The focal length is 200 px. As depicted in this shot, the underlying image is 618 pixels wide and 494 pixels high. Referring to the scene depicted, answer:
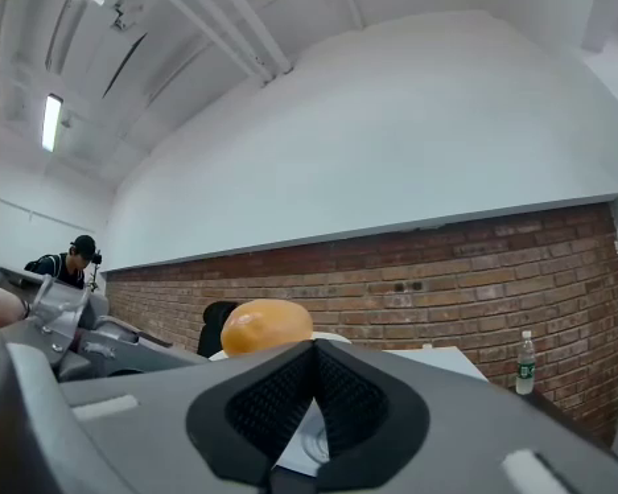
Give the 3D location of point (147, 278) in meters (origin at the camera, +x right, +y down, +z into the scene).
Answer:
(-1.691, 0.325, 1.767)

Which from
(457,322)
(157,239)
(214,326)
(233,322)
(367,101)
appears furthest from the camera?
(157,239)

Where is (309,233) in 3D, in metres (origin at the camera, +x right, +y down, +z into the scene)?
(0.002, -0.059, 0.844)

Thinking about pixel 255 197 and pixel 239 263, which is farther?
pixel 239 263

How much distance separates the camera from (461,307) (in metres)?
0.632

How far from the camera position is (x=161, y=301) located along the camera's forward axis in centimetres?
153.8

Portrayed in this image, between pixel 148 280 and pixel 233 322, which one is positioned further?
pixel 148 280

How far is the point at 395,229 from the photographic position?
28.97 inches

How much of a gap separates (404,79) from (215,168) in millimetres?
1307

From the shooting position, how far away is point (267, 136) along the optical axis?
3.695ft

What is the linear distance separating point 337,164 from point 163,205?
1663 millimetres

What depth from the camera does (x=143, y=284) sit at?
5.886 ft

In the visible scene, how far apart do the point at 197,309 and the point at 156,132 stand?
241.0 cm

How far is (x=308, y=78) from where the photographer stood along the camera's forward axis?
3.662 feet

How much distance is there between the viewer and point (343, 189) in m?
0.815

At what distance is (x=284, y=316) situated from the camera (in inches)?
7.41

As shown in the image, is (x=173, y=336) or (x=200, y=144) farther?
(x=200, y=144)

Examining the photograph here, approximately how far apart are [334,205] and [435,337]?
26.35 inches

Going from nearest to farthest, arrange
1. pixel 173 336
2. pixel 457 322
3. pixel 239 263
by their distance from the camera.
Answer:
pixel 457 322 < pixel 239 263 < pixel 173 336

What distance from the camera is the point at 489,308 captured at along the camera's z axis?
57.9 centimetres

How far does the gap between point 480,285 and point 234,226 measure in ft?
3.905

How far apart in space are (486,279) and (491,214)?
0.816 ft

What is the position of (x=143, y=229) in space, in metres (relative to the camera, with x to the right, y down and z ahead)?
(-1.740, -0.182, 1.764)
